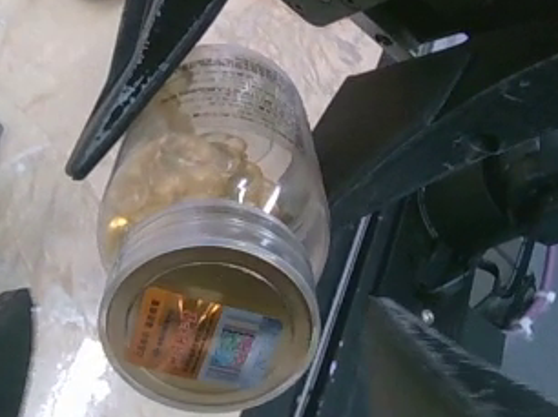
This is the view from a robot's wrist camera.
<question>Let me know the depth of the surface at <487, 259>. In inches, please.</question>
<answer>Looks like 19.4 inches.</answer>
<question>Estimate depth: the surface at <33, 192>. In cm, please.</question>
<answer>34.0 centimeters.</answer>
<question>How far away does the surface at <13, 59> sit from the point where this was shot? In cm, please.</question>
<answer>Looks like 35.9 centimeters.</answer>
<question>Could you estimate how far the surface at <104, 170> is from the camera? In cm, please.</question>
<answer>The camera is 36.8 centimeters from the surface at <104, 170>.</answer>
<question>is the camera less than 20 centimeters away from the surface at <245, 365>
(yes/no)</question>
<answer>yes</answer>
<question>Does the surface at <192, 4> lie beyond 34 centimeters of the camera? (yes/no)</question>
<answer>no</answer>
